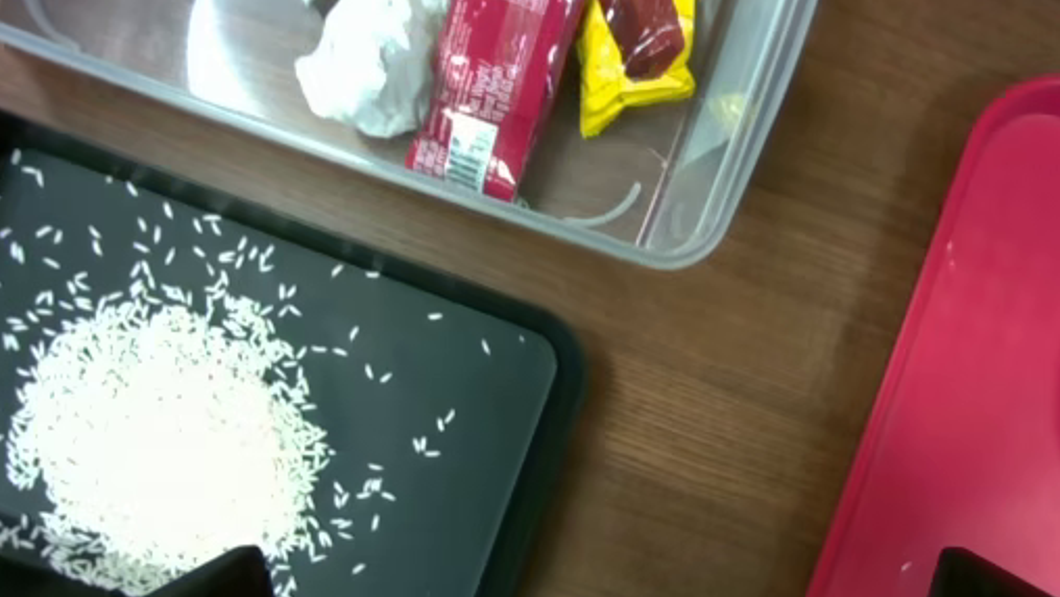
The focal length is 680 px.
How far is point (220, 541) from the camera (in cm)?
28.6
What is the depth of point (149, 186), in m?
0.279
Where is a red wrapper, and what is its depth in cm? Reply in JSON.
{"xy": [514, 15], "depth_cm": 25.0}
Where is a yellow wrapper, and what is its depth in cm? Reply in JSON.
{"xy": [639, 5], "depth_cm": 25.8}
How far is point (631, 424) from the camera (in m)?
0.308
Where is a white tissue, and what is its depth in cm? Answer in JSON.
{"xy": [366, 76], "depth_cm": 24.0}
